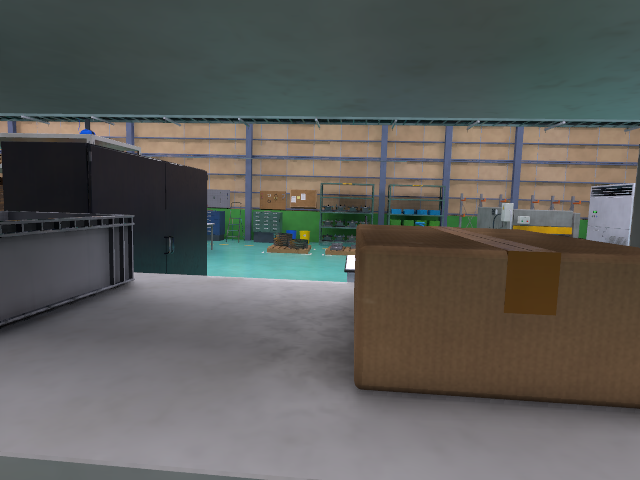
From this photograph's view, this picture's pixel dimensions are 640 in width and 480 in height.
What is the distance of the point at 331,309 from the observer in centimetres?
70.3

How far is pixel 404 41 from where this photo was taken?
48.8cm

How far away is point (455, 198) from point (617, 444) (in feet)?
43.655

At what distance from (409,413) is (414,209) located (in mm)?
13149

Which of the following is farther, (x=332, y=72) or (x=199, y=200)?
(x=199, y=200)

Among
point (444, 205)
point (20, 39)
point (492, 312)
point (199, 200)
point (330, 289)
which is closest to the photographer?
point (492, 312)

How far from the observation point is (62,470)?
28.3 centimetres

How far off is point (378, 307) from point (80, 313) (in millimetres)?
516

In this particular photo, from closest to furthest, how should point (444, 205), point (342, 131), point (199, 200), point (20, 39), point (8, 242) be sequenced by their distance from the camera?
point (20, 39) < point (8, 242) < point (199, 200) < point (444, 205) < point (342, 131)

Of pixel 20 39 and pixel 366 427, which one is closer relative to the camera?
pixel 366 427

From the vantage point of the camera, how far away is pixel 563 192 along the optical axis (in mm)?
12623

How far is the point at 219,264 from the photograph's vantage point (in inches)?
322.68

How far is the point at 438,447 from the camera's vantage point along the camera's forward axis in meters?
0.309

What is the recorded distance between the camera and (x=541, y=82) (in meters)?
0.629

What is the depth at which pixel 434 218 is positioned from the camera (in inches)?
510.01

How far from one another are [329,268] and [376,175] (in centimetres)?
595.6

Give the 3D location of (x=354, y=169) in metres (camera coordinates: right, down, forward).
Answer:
(1.164, -2.380, 13.134)

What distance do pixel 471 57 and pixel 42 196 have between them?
2279mm

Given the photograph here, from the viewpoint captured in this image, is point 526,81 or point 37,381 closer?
point 37,381

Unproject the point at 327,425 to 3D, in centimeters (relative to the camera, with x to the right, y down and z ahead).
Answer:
(0.6, 16.0, 33.5)

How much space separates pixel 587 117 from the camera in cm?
85.5

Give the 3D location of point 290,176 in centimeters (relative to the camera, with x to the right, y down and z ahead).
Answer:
(-100.8, -217.0, 1329.6)

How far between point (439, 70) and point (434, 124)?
31.131 ft
